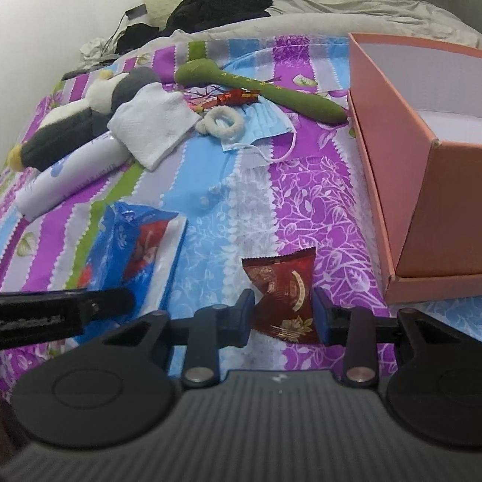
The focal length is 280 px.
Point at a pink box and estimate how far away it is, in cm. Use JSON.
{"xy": [465, 134], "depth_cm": 29.8}
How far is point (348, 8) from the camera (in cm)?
70.9
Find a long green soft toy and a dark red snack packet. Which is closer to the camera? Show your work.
Long green soft toy: at (201, 71), depth ≈ 49.1 cm
Dark red snack packet: at (283, 278), depth ≈ 16.6 cm
Depths: 16.6 < 49.1
Closer to the camera: dark red snack packet
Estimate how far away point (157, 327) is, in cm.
8.2
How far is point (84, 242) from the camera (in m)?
0.247
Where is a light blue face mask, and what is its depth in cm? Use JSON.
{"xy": [265, 121], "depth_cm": 35.6}
